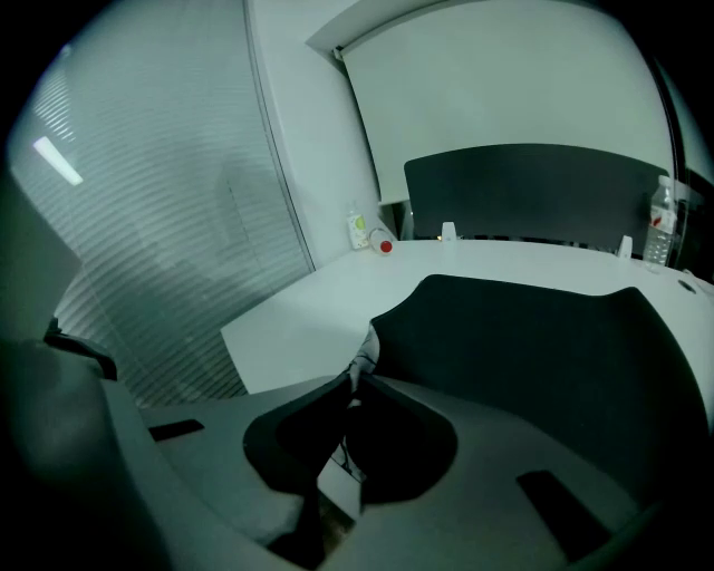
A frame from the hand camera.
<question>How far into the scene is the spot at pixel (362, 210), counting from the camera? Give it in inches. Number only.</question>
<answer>26.9</answer>
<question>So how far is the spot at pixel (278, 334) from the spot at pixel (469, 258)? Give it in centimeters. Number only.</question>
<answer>41.4</answer>
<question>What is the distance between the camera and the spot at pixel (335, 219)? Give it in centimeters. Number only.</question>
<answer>58.0</answer>
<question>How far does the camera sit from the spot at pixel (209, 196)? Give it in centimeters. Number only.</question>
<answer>30.4</answer>
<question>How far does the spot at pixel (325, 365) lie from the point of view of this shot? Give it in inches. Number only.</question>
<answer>7.4</answer>
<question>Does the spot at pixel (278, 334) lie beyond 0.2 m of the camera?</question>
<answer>Yep</answer>
